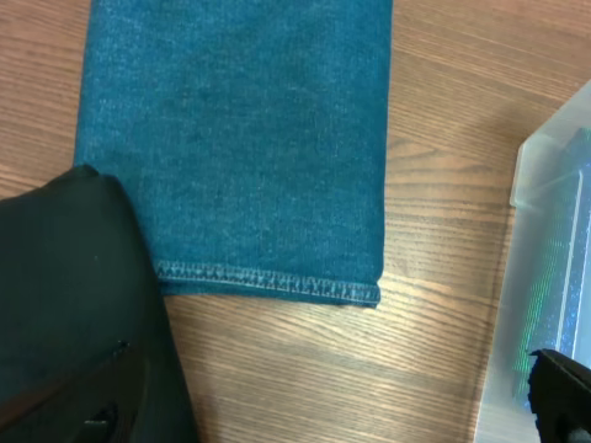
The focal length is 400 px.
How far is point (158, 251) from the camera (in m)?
0.263
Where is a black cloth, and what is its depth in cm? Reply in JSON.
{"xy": [52, 293], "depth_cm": 22.7}
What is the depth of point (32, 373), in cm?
22.6
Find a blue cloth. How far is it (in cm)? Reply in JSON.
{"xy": [232, 121], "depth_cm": 28.3}
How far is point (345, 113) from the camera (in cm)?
29.3
